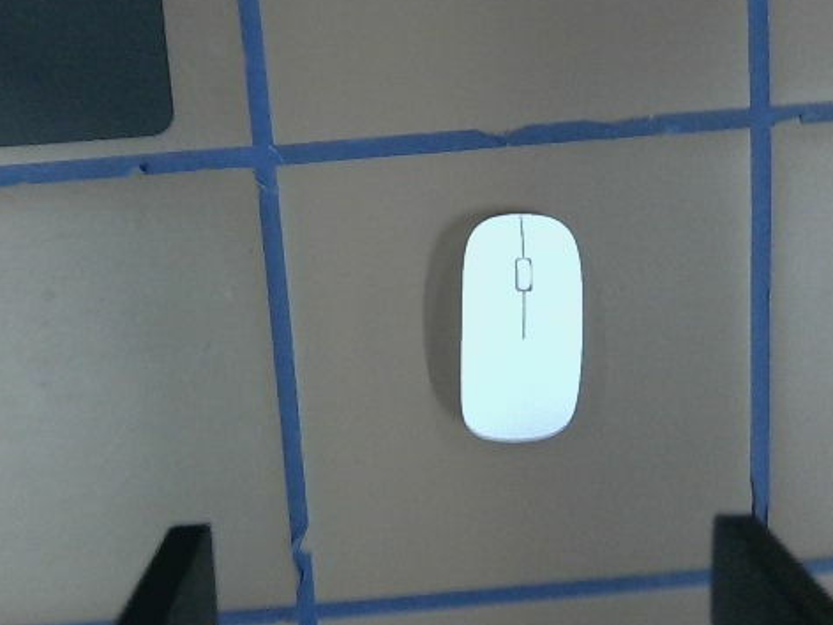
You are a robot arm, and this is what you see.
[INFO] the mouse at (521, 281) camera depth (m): 0.39
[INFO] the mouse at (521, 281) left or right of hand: right
